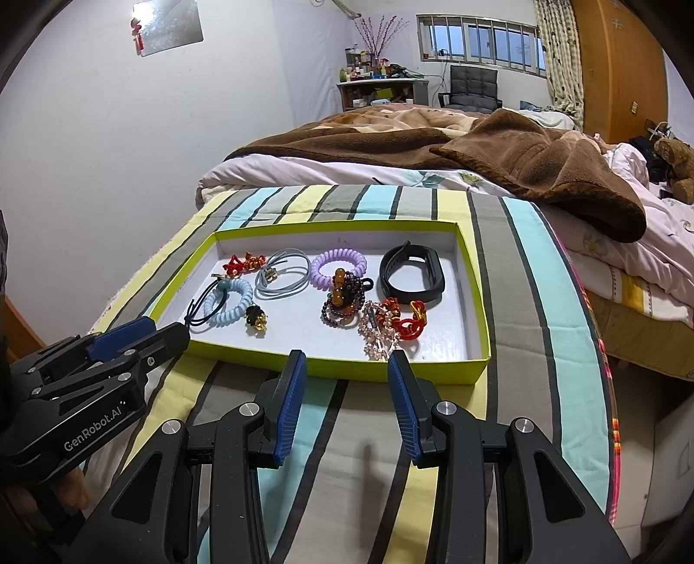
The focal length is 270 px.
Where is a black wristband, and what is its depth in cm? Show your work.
Position in the image: (396, 255)
Edges: (379, 273), (442, 270)
Span in pixels = sqrt((442 - 379)^2 + (273 - 270)^2) = 63 px
Real span ≈ 5.4 cm
Depth = focal length * real span / span in pixels = 270 * 5.4 / 63 = 23.1 cm
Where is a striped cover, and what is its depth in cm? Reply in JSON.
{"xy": [348, 498], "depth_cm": 11.9}
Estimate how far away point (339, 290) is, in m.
0.21
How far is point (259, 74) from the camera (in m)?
1.23
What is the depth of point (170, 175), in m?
1.04
